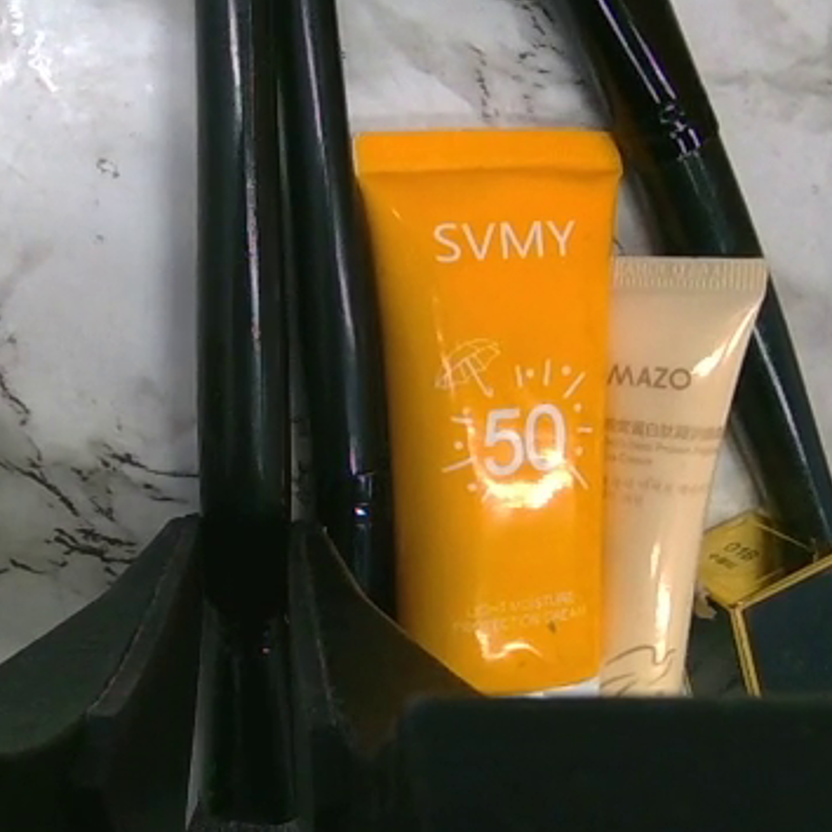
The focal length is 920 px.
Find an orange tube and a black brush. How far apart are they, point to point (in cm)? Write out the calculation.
Orange tube: at (492, 224), depth ≈ 13.3 cm
Black brush: at (330, 259), depth ≈ 13.5 cm
Offset across the image ≈ 2.4 cm
Depth offset = 13.5 - 13.3 = 0.2 cm
Total distance = √(offset across the image² + depth offset²) = √(2.4² + 0.2²) = 2.4 cm
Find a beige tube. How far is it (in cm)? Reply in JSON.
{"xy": [685, 313], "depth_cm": 14.4}
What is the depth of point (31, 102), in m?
0.133
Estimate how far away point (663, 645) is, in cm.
15.7
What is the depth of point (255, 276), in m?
0.131
